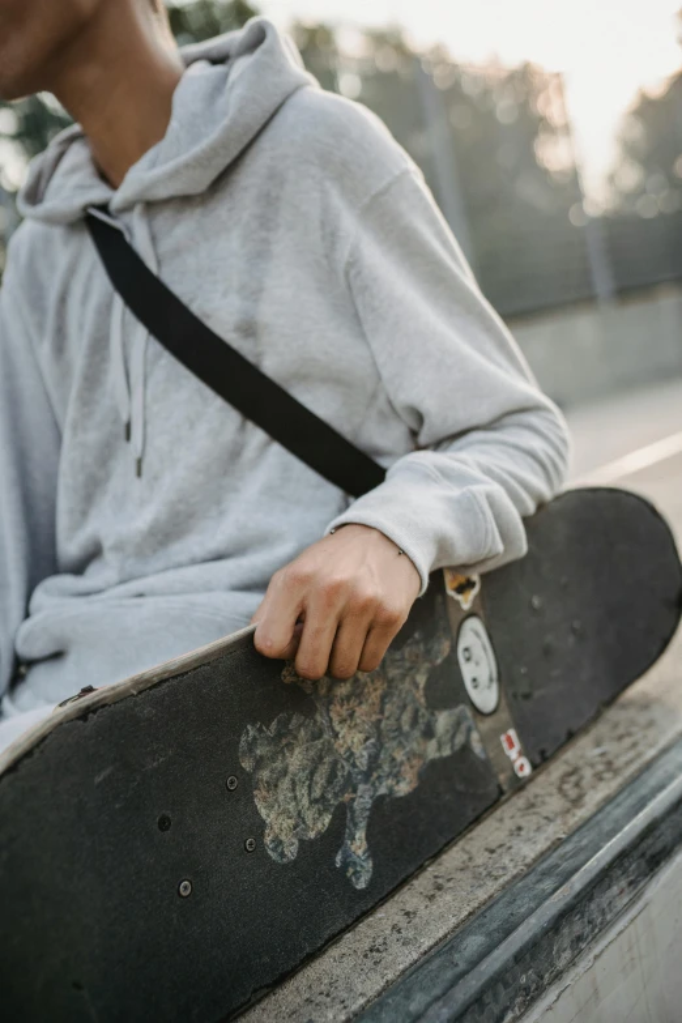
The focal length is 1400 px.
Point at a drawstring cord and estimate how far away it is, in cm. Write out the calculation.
Position in the image: (140, 341)
Edges: (135, 208), (137, 474)
Span in pixels = √((137 - 135)² + (474 - 208)²) = 266 px
True span ≈ 22.2 cm
Depth = focal length × true span / span in pixels = 1400 × 22.2 / 266 = 116.8 cm
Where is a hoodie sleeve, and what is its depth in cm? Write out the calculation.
Position in the image: (446, 393)
Edges: (395, 178), (489, 566)
Span in pixels = √((489 - 395)² + (566 - 178)²) = 399 px
True span ≈ 31.6 cm
Depth = focal length × true span / span in pixels = 1400 × 31.6 / 399 = 110.9 cm
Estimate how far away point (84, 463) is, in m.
1.203
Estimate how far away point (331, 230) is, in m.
1.125
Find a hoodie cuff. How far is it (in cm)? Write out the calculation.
Position in the image: (421, 521)
Edges: (357, 499), (486, 545)
Span in pixels = √((486 - 357)² + (545 - 499)²) = 137 px
True span ≈ 9.7 cm
Depth = focal length × true span / span in pixels = 1400 × 9.7 / 137 = 99.1 cm
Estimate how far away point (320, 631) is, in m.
0.921
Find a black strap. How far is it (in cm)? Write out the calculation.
Position in the image: (230, 367)
Edges: (86, 221), (366, 490)
Span in pixels = √((366 - 86)² + (490 - 221)²) = 388 px
True span ≈ 31.3 cm
Depth = focal length × true span / span in pixels = 1400 × 31.3 / 388 = 112.9 cm
